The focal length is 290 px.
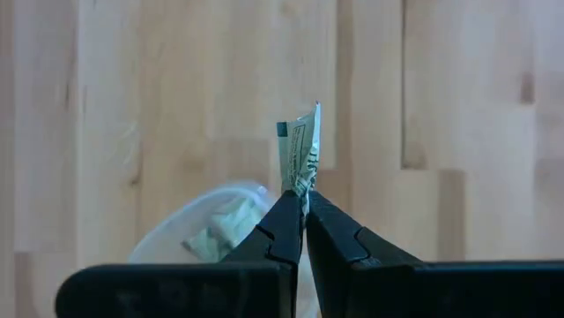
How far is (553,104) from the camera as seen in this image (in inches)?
7.32

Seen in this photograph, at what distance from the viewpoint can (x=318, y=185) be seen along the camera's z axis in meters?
0.191

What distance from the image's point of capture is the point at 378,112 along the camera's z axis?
0.190 meters

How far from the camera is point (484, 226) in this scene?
0.613ft

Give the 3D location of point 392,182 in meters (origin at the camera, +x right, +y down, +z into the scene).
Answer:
(0.074, 0.016, 0.189)

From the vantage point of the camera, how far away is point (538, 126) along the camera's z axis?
18.6cm

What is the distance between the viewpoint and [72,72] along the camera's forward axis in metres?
0.196

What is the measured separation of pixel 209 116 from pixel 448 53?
0.165 m

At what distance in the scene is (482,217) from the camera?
187 millimetres

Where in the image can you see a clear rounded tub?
[204,223]

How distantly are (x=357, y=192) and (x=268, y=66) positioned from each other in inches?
4.02

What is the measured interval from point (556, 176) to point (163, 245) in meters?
0.262

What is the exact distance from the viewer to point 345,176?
0.625ft

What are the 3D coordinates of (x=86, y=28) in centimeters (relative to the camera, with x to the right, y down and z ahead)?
(-13.3, -8.9, 19.6)

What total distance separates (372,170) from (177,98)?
0.139m
